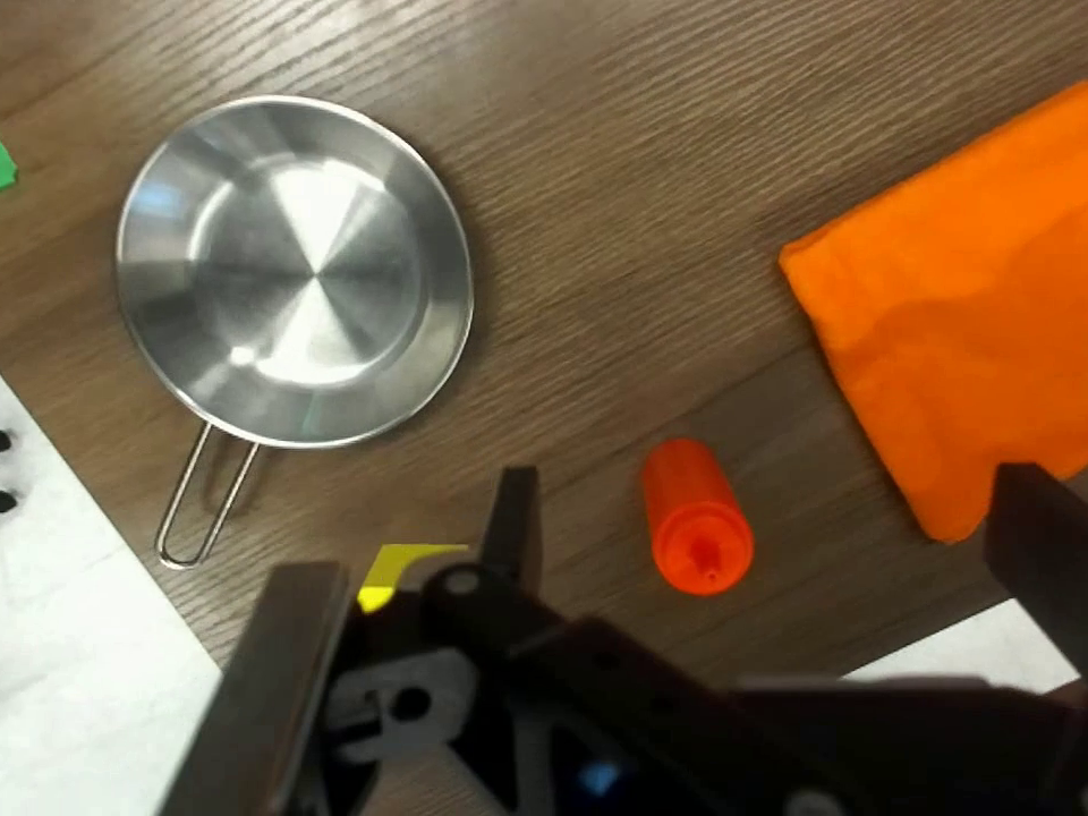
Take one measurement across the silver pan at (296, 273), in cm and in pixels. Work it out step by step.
True span ~ 13.5 cm
Opposite edges: (137, 342), (473, 291)
Apparent span = sqrt((473 - 137)**2 + (342 - 291)**2) = 340 px
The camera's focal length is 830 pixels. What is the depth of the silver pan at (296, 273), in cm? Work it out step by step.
Depth = focal length * true span / apparent span = 830 * 13.5 / 340 = 33.0 cm
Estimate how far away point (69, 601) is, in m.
1.112
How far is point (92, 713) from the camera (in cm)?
116.5
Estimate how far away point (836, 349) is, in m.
0.352
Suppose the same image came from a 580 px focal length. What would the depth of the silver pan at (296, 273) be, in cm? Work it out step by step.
Depth = focal length * true span / apparent span = 580 * 13.5 / 340 = 23.0 cm
